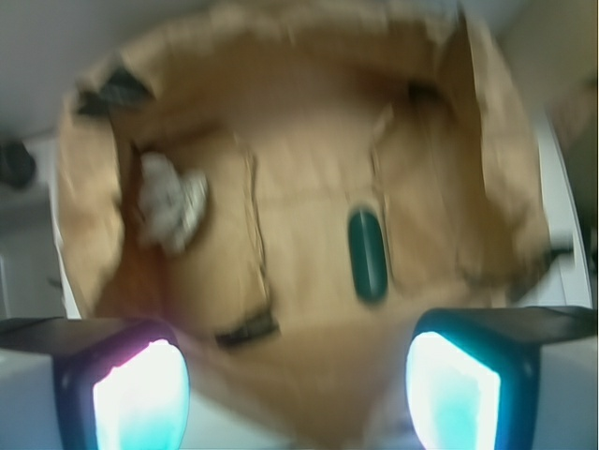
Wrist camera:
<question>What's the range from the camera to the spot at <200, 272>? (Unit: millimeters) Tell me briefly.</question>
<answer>The camera is separated from the spot at <200, 272> by 245 millimeters.</answer>
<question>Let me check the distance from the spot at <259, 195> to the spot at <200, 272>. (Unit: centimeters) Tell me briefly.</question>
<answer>From the spot at <259, 195> to the spot at <200, 272> it is 7.8 centimeters.</answer>
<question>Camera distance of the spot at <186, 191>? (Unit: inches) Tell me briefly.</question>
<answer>Along the camera's viewing axis, the spot at <186, 191> is 8.8 inches out.</answer>
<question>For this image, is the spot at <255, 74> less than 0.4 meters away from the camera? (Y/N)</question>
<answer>Y.</answer>
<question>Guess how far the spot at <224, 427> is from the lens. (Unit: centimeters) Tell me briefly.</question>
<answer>The distance from the camera to the spot at <224, 427> is 23.6 centimeters.</answer>
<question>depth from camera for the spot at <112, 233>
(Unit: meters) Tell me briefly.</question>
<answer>The spot at <112, 233> lies at roughly 0.142 meters from the camera.</answer>
